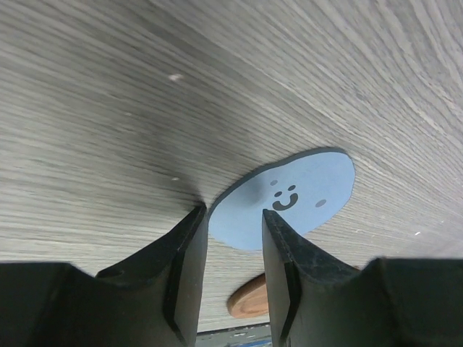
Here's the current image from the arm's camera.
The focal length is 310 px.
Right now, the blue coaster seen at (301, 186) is four centimetres from the gripper tips.
